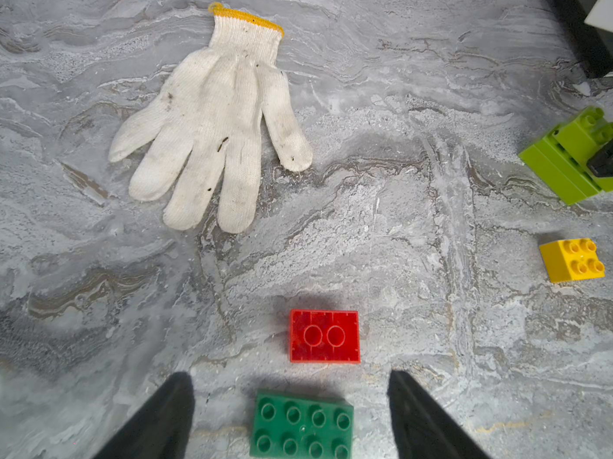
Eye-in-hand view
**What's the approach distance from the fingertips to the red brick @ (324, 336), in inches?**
3.3 inches

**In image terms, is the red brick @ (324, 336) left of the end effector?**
no

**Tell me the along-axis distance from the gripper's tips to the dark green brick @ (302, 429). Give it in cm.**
4.7 centimeters

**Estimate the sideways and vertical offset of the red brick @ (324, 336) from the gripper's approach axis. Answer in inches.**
right by 0.9 inches and down by 2.6 inches

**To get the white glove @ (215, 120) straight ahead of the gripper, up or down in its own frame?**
up

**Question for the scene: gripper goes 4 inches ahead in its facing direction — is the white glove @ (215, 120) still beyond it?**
yes

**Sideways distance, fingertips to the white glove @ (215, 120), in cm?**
left by 6.7 centimeters

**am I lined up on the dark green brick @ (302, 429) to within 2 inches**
no

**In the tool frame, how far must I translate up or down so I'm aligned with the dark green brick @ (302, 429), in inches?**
down by 4.0 inches

